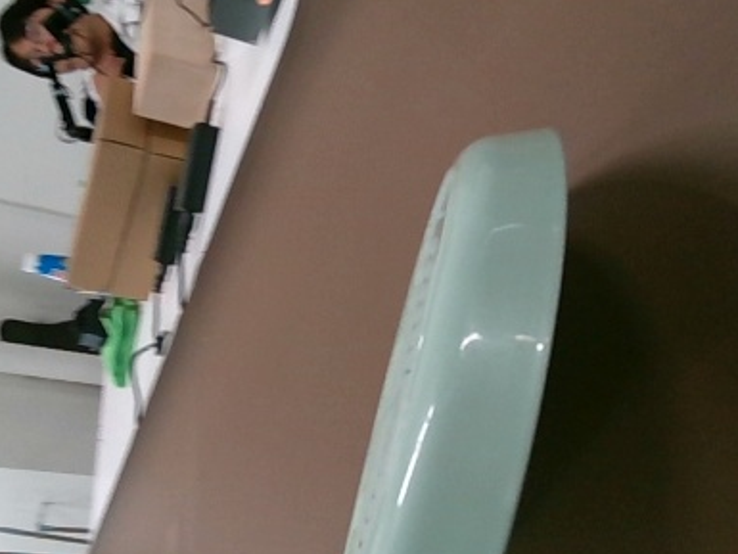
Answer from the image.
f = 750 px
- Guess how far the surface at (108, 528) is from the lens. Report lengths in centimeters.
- About 109.3 cm from the camera.
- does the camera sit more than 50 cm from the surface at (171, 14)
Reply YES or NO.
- YES
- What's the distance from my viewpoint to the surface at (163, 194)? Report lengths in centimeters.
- 105.3 cm or so.
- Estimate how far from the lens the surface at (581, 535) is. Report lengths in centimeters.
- The surface at (581, 535) sits about 21.6 cm away.
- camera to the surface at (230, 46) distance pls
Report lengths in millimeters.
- 957 mm from the camera.
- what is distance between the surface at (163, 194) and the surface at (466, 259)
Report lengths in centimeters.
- The distance is about 96.8 cm.
